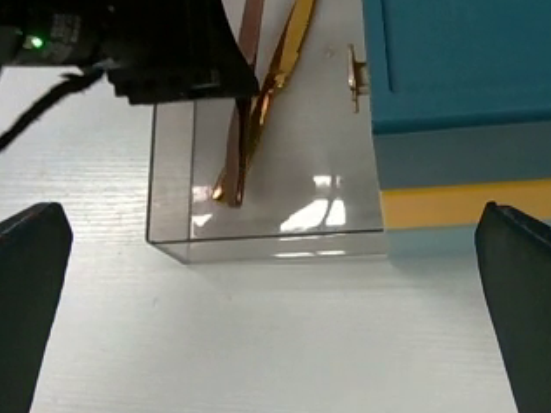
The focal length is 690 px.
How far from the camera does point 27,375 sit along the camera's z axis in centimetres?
13.1

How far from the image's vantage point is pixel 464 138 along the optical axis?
263mm

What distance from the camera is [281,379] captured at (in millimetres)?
467

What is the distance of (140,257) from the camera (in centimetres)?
50.8

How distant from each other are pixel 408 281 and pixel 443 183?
166 mm

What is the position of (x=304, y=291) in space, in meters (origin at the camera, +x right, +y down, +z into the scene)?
(0.019, 0.057, 0.480)

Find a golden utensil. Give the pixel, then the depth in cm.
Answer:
[292,28], 53.4 cm

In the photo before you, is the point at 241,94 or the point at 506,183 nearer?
the point at 506,183

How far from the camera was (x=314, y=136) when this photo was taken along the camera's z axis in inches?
20.06

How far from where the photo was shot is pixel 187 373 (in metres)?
0.48

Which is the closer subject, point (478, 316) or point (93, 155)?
point (478, 316)

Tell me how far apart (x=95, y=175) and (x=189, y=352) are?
0.16 meters

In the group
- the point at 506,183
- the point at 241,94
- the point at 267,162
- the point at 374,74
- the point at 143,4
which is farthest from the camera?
the point at 267,162

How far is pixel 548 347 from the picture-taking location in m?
0.11

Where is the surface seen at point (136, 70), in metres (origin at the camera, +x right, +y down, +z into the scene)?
(-0.081, -0.079, 0.394)

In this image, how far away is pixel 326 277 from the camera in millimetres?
479

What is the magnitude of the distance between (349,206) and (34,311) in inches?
14.62

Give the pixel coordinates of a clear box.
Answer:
[265,232]

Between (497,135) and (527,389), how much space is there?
0.15 metres
